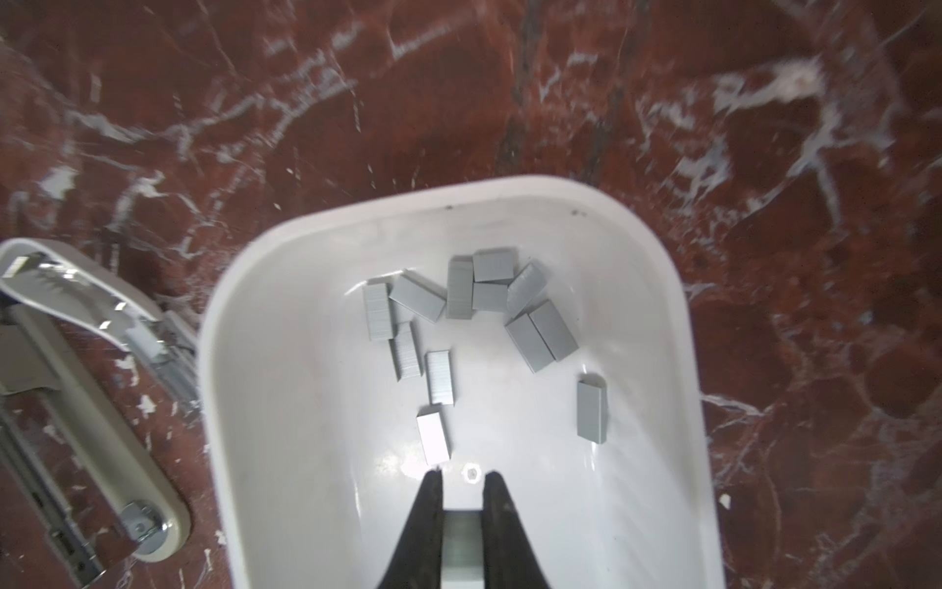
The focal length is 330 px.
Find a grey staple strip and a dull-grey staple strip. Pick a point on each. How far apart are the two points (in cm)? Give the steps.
Grey staple strip: at (521, 330), depth: about 16.4 cm
Dull-grey staple strip: at (410, 293), depth: about 16.5 cm
Gap across the image: about 5.8 cm
Depth gap = 16.5 - 16.4 = 0.1 cm
Distance = sqrt(gap across the image^2 + depth gap^2) = sqrt(5.8^2 + 0.1^2) = 5.8 cm
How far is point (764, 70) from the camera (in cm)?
16.0
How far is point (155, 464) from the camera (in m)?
0.190
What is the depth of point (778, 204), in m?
0.163
